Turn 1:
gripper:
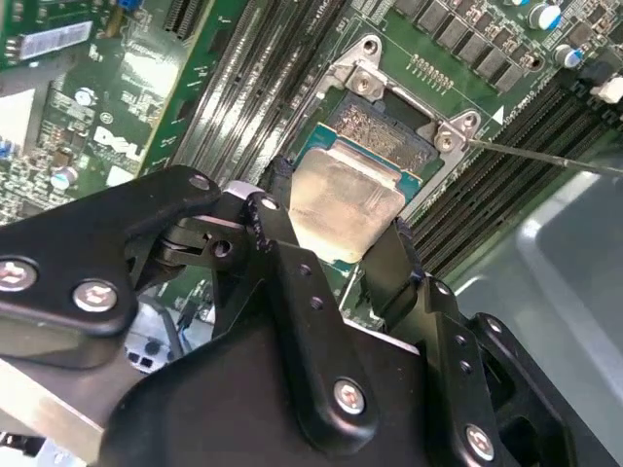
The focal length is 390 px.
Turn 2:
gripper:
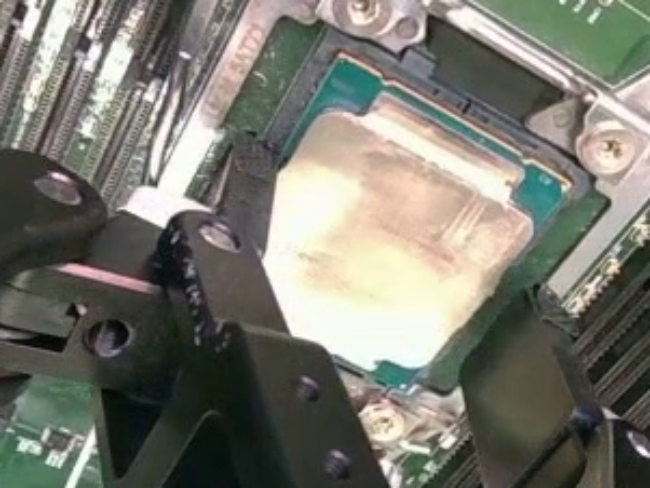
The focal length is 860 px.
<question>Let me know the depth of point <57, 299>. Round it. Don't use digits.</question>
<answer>Ten centimetres</answer>
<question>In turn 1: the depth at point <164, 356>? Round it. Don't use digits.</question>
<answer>Twenty-nine centimetres</answer>
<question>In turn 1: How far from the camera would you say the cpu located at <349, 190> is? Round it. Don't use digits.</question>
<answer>Fourteen centimetres</answer>
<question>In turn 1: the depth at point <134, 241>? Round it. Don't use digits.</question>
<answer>Eight centimetres</answer>
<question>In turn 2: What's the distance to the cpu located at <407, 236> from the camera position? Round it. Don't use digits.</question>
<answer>Fifteen centimetres</answer>
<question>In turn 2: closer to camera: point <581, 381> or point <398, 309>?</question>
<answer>Point <581, 381></answer>
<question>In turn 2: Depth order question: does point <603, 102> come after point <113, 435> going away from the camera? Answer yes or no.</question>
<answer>Yes</answer>
